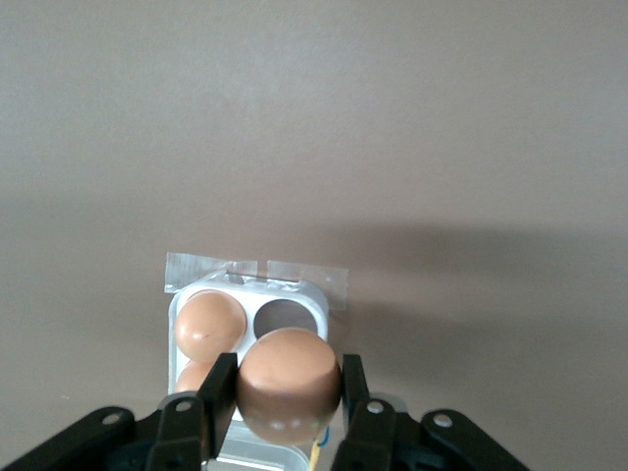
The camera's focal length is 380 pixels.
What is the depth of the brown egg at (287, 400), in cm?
14.0
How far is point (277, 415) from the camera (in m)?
0.136
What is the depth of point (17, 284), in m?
0.294
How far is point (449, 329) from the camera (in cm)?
25.9
